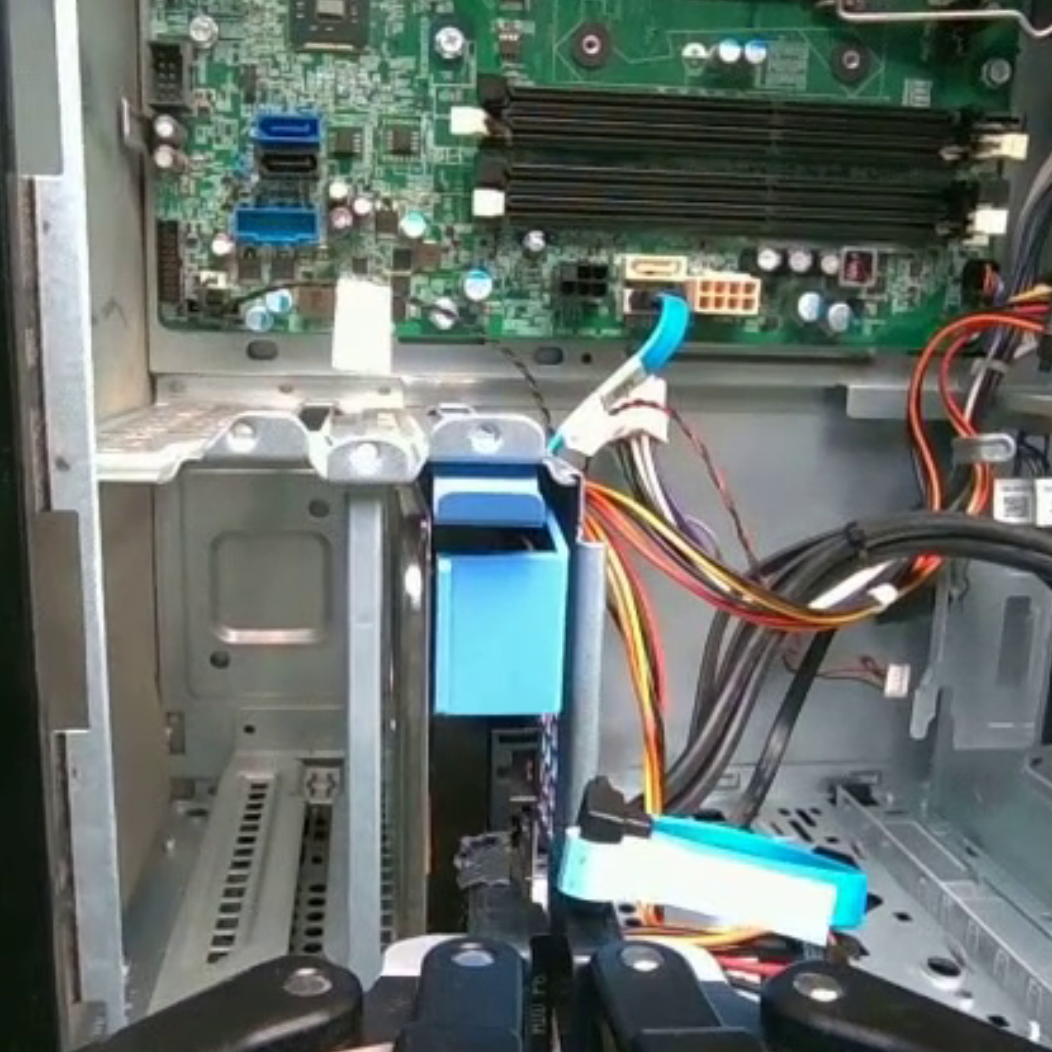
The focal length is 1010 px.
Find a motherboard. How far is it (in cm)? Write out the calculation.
Position in the image: (520, 115)
Endpoints: (150, 124), (1012, 124)
Size in pixels = 1012 - 150 = 862 px
Physical size ≈ 23.9 cm
Depth = focal length × physical size / size in pixels = 1010 × 23.9 / 862 = 28.0 cm
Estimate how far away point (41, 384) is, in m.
0.137
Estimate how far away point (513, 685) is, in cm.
16.2
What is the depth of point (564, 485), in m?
0.161
